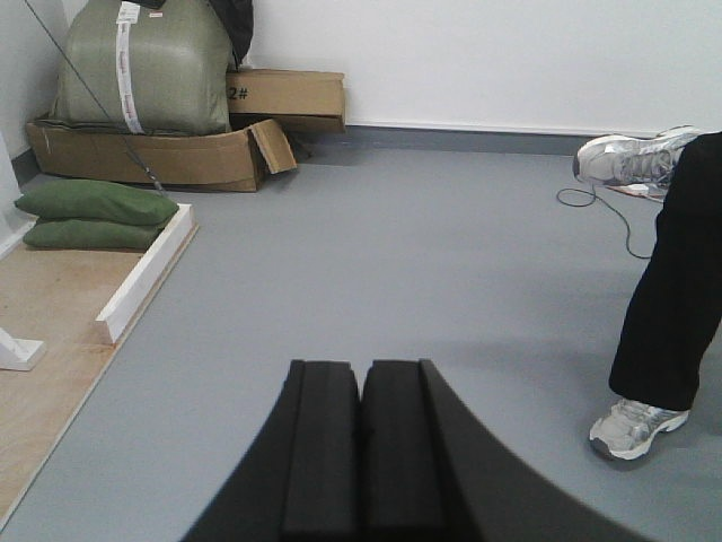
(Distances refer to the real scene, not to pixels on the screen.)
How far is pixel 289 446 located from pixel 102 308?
165.6 cm

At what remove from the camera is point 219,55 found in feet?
7.21

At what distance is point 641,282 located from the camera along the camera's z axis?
120.1 cm

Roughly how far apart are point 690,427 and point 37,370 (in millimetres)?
1548

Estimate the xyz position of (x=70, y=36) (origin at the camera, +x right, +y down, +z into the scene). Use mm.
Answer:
(-1063, -802, 2076)

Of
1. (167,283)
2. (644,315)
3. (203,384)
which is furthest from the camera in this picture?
(167,283)

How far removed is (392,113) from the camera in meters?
2.64

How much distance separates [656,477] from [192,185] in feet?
6.15

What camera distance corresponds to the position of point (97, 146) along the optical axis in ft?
7.18

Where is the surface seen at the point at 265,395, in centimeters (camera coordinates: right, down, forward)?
(-22.4, 33.8, 133.8)

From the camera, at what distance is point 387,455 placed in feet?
0.34

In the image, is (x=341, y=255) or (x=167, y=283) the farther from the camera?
(x=341, y=255)

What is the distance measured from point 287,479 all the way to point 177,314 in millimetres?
1598

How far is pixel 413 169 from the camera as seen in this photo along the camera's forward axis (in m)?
2.51

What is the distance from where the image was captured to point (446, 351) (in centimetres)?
148.6

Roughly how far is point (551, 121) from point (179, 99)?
64.08 inches

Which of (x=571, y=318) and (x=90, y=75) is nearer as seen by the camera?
(x=571, y=318)

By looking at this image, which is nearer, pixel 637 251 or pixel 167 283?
pixel 167 283

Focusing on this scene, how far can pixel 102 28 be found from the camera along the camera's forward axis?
2077 millimetres

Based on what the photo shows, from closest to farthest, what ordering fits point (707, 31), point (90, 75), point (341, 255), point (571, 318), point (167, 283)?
point (571, 318)
point (167, 283)
point (341, 255)
point (90, 75)
point (707, 31)

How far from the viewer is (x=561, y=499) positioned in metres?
0.08

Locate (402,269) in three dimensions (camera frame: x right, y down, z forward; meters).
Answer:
(0.139, 0.049, 1.824)

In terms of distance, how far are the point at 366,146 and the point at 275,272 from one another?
1.15 m
